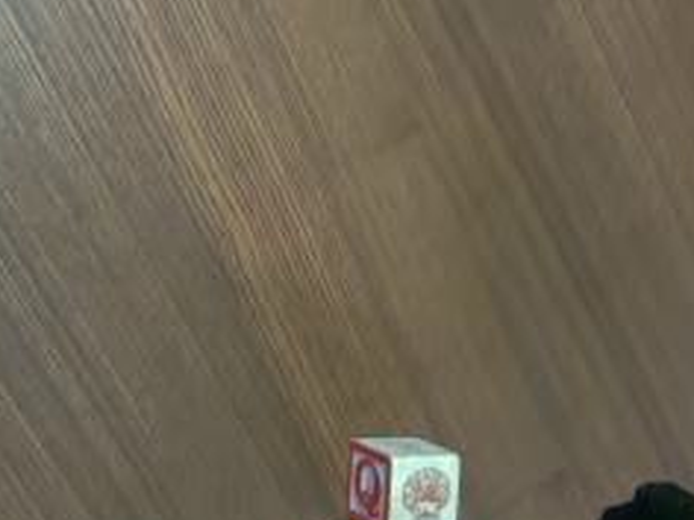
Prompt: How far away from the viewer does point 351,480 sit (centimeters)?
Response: 38.8 cm.

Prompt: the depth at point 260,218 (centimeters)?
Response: 36.4 cm from the camera.

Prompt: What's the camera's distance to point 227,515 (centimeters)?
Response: 36.3 cm from the camera.

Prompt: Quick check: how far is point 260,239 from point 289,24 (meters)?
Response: Roughly 0.084 m in a straight line.

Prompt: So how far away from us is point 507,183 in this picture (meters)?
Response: About 0.424 m from the camera.

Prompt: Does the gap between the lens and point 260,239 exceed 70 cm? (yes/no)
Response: No

